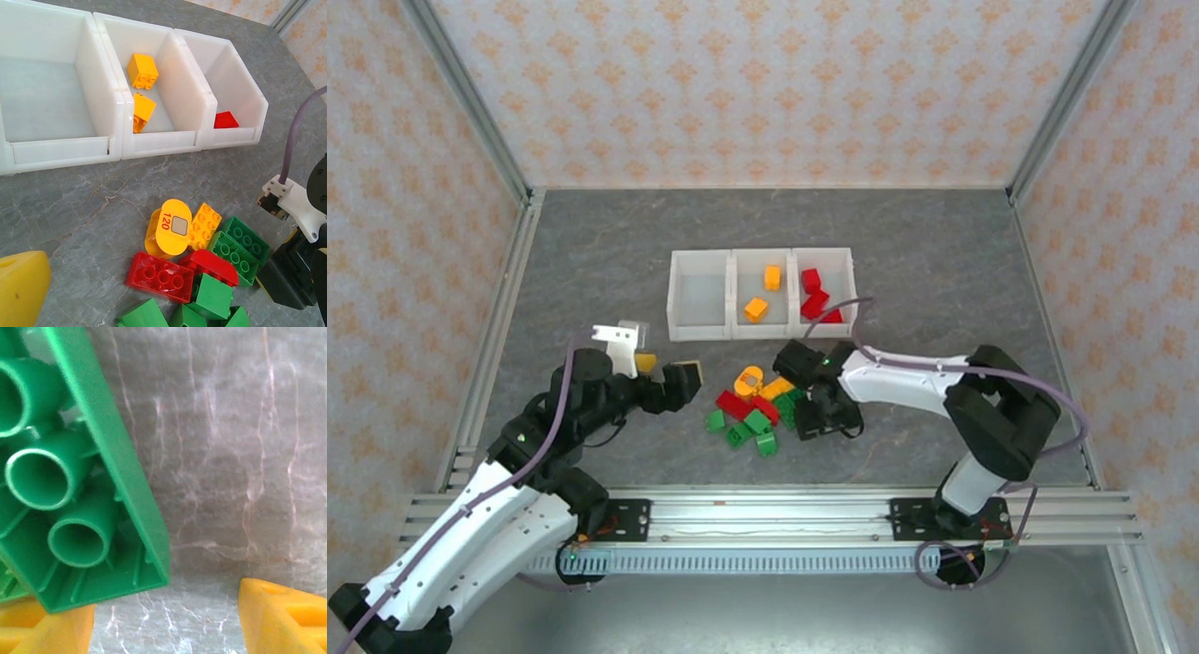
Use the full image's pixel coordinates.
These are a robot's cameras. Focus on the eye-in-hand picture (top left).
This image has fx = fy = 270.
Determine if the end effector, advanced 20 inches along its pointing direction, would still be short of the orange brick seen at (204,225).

No.

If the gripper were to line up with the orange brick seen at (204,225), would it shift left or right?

Right.

